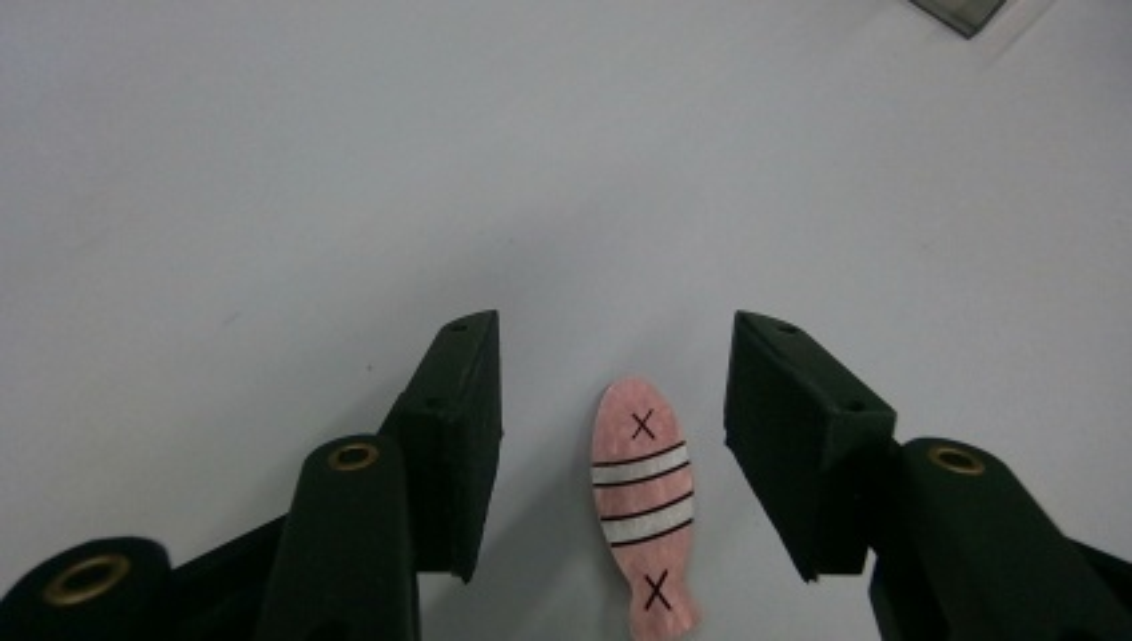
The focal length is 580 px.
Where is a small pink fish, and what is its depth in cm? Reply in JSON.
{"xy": [642, 474], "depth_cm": 13.9}
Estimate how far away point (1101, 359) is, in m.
0.166
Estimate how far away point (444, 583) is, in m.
0.127
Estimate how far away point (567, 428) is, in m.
0.145
